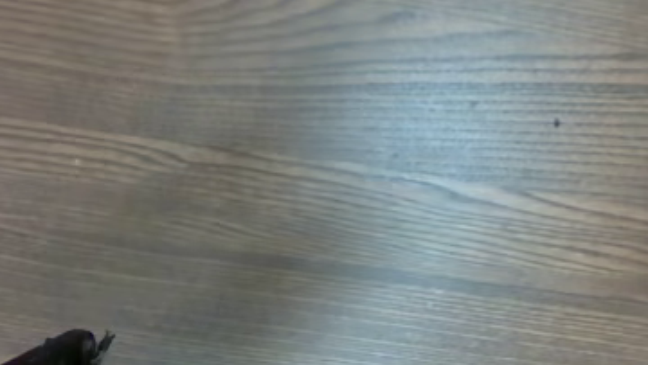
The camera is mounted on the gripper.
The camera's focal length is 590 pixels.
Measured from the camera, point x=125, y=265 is 43.2 cm away.
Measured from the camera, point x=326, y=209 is 43.0 cm away.
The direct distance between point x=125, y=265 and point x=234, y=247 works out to 7.7 cm.
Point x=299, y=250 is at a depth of 43.1 cm.
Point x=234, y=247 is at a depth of 43.1 cm.
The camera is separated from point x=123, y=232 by 43.1 cm.
